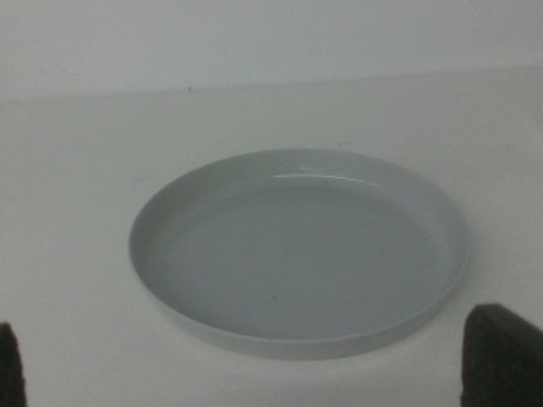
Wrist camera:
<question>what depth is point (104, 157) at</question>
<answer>20.8 inches</answer>
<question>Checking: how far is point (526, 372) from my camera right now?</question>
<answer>3.9 inches</answer>
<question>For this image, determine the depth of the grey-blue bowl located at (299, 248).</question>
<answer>16.3 inches</answer>
